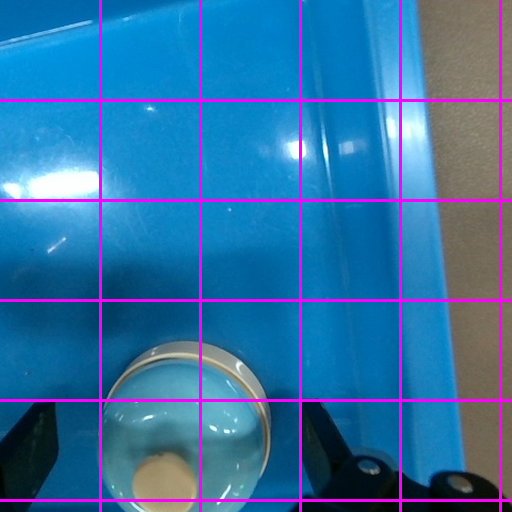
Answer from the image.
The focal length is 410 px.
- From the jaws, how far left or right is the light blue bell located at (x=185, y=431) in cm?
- Best guess: 0.4 centimeters right.
